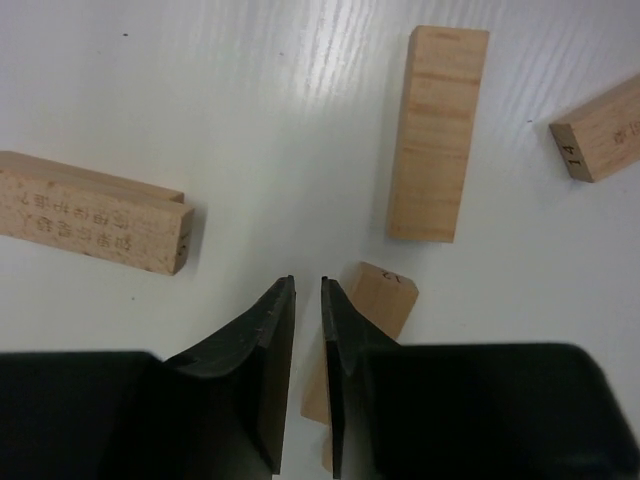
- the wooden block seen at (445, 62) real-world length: 2.9 inches
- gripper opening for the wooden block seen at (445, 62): 1.0 inches
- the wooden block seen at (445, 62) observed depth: 5.2 inches
